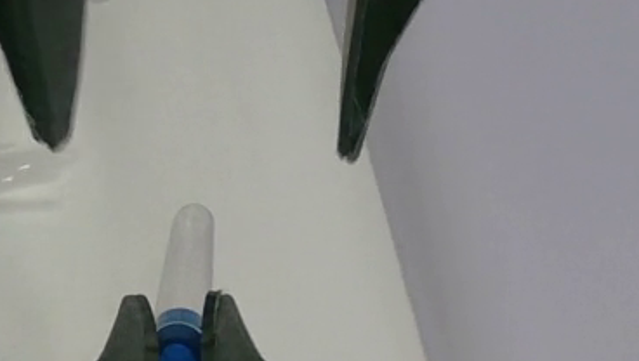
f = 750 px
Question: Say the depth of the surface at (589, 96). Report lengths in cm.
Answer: 58.2 cm.

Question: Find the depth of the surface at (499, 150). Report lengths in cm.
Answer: The camera is 62.7 cm from the surface at (499, 150).

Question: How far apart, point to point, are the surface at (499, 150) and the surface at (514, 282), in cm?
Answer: 11.1 cm

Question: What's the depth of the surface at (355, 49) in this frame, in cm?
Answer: The depth is 17.6 cm.

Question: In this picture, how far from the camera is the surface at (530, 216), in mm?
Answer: I'd say 628 mm.

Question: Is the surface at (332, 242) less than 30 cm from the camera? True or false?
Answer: False.

